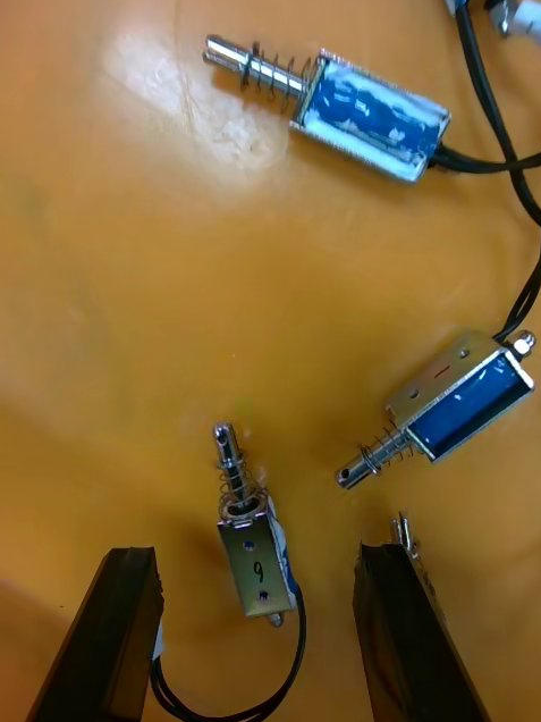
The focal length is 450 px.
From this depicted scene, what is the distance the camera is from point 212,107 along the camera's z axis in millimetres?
103

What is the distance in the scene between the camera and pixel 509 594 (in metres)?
0.134

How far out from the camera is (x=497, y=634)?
0.137m

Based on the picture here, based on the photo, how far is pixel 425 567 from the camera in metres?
0.132

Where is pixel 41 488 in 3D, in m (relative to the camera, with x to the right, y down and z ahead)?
(-0.065, 0.036, 0.126)

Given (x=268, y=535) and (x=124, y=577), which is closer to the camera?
(x=124, y=577)

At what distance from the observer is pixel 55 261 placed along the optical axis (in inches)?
4.38

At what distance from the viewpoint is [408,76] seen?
102 mm

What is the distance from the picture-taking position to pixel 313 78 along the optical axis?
3.49 inches

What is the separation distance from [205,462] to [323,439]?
3.3 cm

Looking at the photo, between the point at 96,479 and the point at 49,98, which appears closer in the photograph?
the point at 49,98

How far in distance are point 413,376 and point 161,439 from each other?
0.070 m

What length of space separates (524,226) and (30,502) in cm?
15.2

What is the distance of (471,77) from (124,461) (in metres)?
0.127

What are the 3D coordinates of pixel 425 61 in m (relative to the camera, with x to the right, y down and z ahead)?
(0.036, -0.069, 0.101)

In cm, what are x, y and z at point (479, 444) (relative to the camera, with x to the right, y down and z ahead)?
(5.7, 2.3, 12.3)

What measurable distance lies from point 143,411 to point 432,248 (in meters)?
0.086

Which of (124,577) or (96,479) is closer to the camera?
(124,577)

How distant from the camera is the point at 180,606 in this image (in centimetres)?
13.5

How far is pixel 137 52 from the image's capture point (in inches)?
3.94
